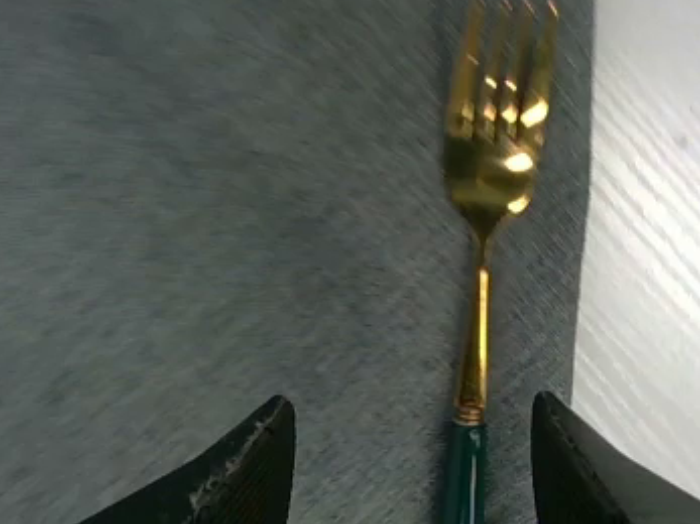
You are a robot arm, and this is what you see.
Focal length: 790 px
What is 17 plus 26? 43
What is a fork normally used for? eating food
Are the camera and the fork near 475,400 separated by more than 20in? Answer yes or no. No
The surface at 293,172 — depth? 8.1in
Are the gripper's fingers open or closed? open
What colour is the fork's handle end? dark green
